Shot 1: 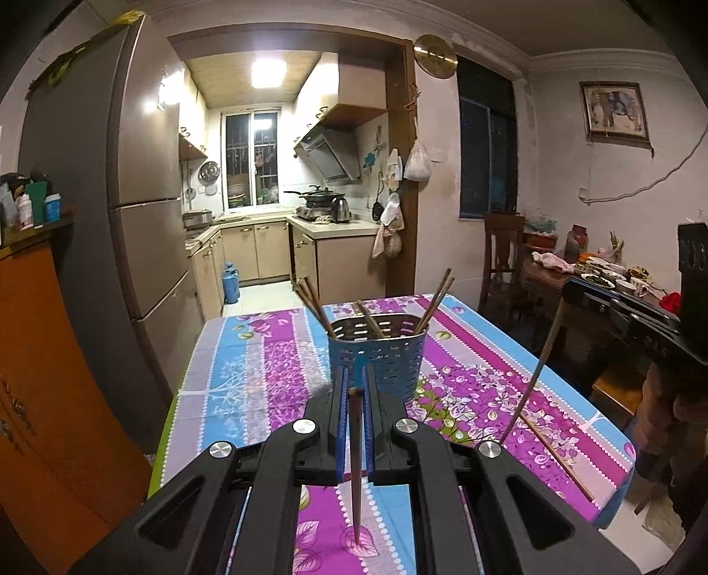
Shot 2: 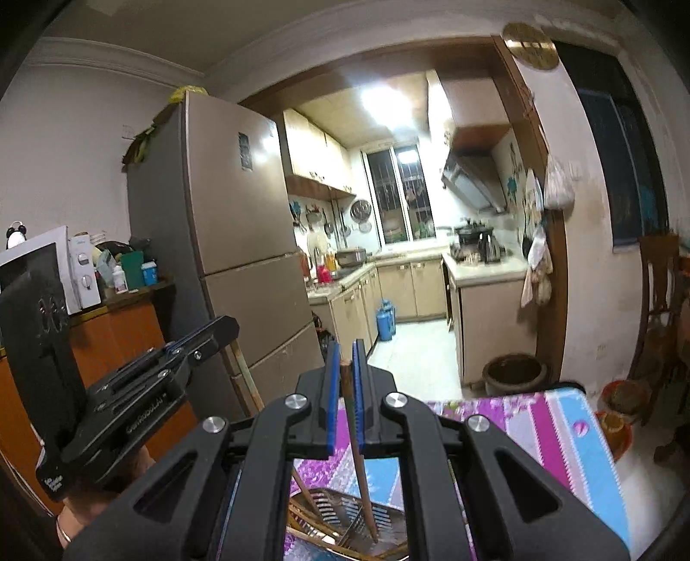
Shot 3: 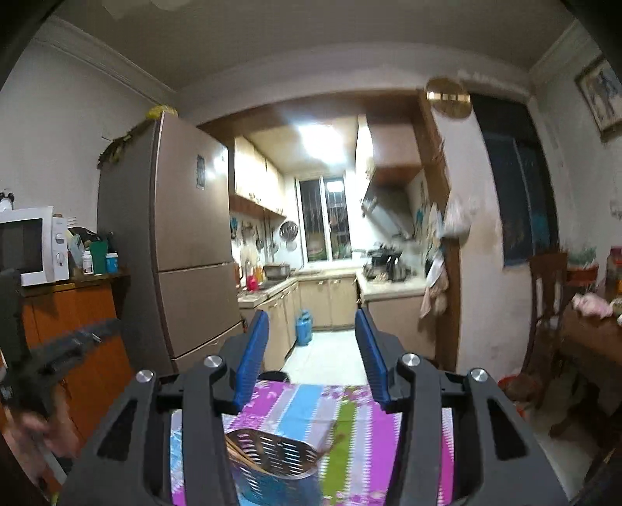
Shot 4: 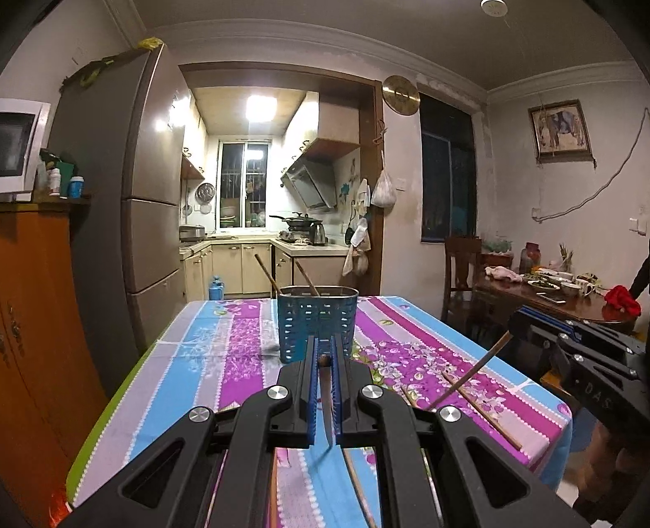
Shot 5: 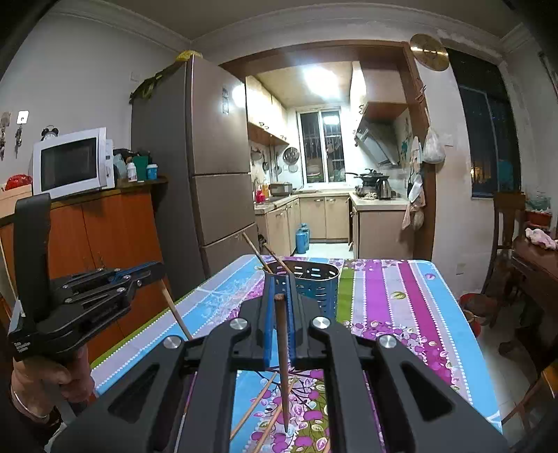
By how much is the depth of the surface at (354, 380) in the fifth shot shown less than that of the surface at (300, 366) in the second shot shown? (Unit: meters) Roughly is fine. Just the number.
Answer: 1.1
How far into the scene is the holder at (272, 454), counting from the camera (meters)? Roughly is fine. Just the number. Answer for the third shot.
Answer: 0.3
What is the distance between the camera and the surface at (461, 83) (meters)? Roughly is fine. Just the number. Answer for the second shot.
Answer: 1.1
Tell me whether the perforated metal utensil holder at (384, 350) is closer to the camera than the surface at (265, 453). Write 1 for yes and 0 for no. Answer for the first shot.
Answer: 0
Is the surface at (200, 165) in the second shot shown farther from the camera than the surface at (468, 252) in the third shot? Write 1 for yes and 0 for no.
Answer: 0
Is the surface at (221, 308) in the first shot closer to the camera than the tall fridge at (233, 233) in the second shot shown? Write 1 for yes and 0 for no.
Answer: 0
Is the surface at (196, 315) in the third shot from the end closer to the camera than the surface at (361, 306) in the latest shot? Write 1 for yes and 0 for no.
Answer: 0
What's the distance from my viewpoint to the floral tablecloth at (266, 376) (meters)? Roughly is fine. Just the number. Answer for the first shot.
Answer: 0.5
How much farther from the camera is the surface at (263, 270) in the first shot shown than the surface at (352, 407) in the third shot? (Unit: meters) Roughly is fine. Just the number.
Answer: 2.6
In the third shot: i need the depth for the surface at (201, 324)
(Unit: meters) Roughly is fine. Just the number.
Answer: 1.0
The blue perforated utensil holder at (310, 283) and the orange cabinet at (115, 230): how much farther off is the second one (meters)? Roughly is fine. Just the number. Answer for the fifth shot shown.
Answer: 0.4
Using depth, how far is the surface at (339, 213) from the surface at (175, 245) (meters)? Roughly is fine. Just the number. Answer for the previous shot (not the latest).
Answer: 1.7
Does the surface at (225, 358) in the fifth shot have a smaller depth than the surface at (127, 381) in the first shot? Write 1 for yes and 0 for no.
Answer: 1
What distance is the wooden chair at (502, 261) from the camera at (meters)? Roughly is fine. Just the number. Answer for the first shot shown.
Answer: 1.9
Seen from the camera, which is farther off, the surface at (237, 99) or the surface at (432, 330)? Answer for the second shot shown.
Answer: surface at (432, 330)
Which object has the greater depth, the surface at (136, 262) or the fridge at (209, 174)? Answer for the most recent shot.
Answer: fridge at (209, 174)
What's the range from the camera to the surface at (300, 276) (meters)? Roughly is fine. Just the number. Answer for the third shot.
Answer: 3.2
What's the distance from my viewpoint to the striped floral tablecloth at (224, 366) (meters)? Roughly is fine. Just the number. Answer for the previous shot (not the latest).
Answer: 0.4
